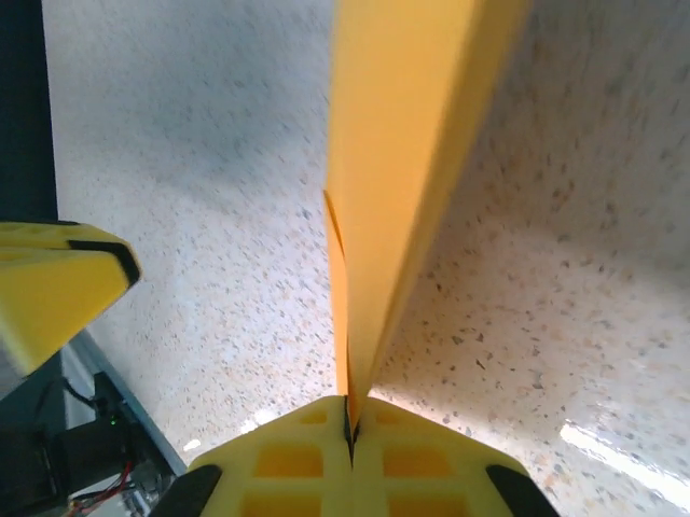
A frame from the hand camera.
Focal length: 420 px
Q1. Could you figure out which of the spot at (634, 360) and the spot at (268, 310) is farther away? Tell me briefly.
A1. the spot at (268, 310)

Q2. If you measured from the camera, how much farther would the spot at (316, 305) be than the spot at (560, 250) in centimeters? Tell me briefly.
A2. By about 9 centimetres.

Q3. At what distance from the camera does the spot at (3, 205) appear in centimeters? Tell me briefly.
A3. Roughly 58 centimetres.

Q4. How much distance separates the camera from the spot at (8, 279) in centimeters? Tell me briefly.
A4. Maybe 12 centimetres.

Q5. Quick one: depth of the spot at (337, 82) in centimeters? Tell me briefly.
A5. Estimated at 18 centimetres.

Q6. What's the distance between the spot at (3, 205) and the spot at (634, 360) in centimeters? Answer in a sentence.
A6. They're about 73 centimetres apart.

